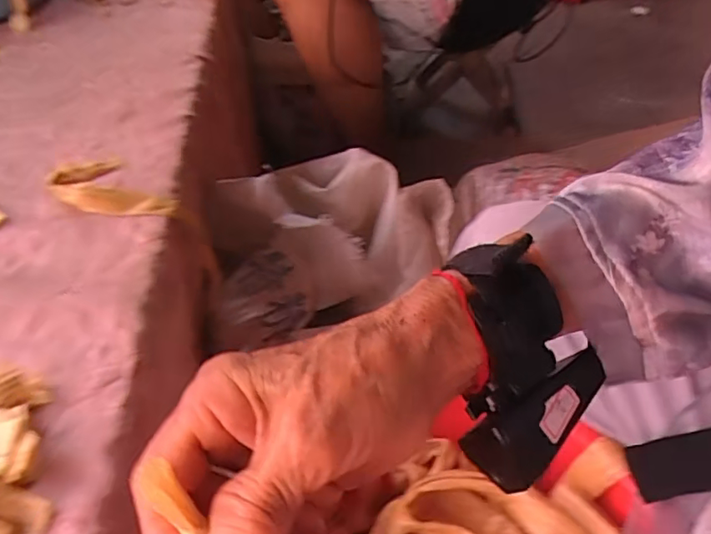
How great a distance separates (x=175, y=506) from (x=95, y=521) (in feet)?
0.505

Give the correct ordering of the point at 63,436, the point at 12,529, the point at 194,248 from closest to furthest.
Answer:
the point at 12,529 < the point at 63,436 < the point at 194,248

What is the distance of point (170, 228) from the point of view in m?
0.451

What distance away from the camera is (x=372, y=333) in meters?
0.194

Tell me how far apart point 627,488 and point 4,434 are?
388 millimetres

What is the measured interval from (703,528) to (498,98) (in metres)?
1.107

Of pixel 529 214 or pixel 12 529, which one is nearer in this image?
pixel 12 529

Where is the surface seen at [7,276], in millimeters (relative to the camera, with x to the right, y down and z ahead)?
(-260, 7, 414)

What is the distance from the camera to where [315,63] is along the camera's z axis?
0.882 metres

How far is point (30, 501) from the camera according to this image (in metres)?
0.285

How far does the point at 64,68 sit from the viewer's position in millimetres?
649

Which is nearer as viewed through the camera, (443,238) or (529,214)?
(529,214)

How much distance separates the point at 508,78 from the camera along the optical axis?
4.038 feet

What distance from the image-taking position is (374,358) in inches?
7.34

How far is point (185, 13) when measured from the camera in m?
0.750

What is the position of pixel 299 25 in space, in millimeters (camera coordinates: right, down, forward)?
(-83, -355, 812)

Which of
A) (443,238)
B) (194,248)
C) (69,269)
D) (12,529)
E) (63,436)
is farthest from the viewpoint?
(443,238)

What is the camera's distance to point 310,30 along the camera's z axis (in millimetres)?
808

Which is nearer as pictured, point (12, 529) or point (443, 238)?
point (12, 529)

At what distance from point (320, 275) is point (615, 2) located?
149.6cm

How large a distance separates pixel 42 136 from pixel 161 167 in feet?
0.482

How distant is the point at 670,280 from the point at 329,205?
467 millimetres

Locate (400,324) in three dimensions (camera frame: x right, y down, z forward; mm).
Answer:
(16, 21, 199)
